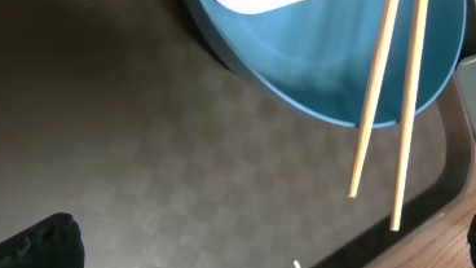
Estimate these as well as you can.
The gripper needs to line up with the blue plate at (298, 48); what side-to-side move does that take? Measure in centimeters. 1.5 centimeters right
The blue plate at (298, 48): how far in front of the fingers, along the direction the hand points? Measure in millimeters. 166 millimeters
